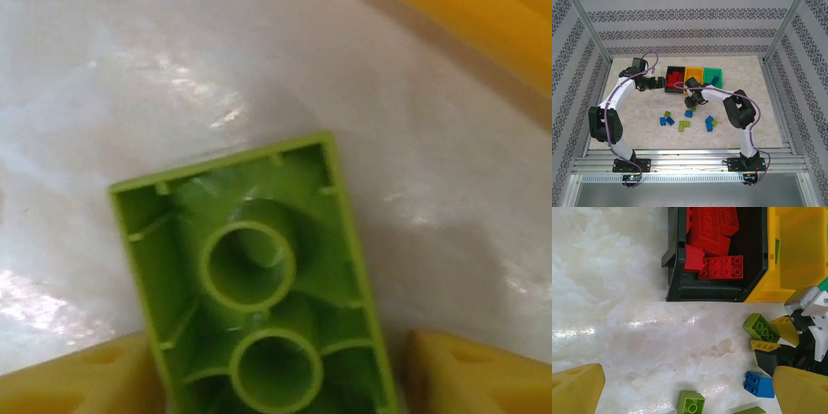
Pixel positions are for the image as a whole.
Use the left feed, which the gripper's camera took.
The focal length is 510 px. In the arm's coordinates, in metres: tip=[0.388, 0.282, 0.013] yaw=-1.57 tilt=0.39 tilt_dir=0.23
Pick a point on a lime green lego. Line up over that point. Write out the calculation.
Lime green lego: at (264, 301)
Spot straight below the gripper: (287, 356)
Offset right in the picture: about -0.001 m
Offset up in the picture: about 0.018 m
Picture right, in the arm's axes = (cos(yaw), sin(yaw)) = (cos(-1.57), sin(-1.57)) = (0.001, -1.000)
Picture up, in the arm's axes = (-sin(yaw), cos(yaw)) = (1.000, 0.001)
Move = offset right * picture right + offset up * picture up = -0.001 * (0.001, -1.000) + 0.018 * (1.000, 0.001) = (0.018, 0.001) m
Target = tip + move = (0.388, 0.282) + (0.018, 0.001) = (0.406, 0.283) m
Distance to move = sqrt(0.018^2 + 0.001^2) = 0.018 m
Lined up before moving (within 0.02 m)? 0.018 < 0.02, so yes
